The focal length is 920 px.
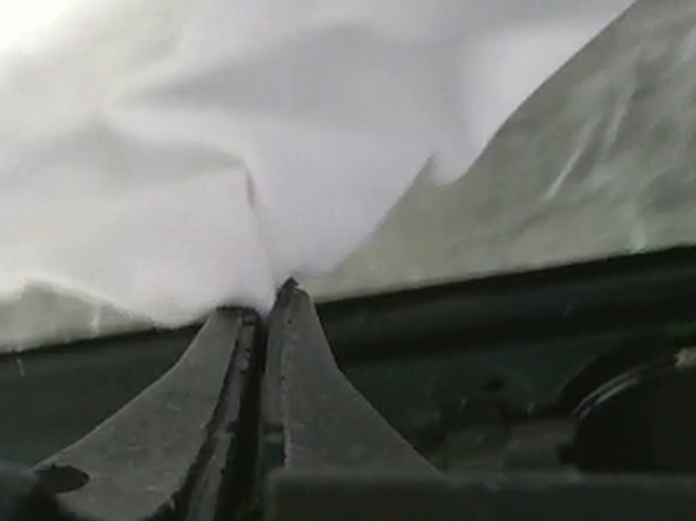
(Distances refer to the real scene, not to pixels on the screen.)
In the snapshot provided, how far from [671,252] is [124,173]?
0.449 feet

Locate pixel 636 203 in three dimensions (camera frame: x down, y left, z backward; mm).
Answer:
(-14, -69, -221)

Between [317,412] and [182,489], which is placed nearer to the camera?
[182,489]

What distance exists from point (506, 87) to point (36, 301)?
0.12 metres

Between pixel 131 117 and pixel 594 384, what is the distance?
0.14 metres

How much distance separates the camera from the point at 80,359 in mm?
241

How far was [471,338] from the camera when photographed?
0.803ft

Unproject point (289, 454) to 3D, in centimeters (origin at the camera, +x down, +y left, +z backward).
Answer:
(1.7, 0.5, -8.3)

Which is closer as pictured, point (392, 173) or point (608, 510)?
point (608, 510)

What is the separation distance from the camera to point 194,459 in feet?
0.27

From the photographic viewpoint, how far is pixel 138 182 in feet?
0.66

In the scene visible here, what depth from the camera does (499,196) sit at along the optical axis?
8.45 inches

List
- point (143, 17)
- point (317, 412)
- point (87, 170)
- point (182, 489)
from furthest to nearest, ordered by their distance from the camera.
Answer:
point (87, 170), point (143, 17), point (317, 412), point (182, 489)

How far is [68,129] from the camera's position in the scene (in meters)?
0.19

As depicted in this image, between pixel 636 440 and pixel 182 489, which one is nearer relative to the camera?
pixel 182 489

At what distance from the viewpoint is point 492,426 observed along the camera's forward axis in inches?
10.67

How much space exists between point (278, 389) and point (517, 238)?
5.33 inches

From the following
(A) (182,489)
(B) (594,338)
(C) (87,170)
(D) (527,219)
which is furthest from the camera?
(B) (594,338)

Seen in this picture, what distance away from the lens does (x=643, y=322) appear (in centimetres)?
24.2

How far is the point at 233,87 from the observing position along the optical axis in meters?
0.18

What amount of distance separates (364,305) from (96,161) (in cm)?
8.0

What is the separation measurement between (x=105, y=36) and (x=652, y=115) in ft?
0.39

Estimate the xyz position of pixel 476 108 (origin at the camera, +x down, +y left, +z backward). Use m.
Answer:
(-0.032, -0.027, -0.193)
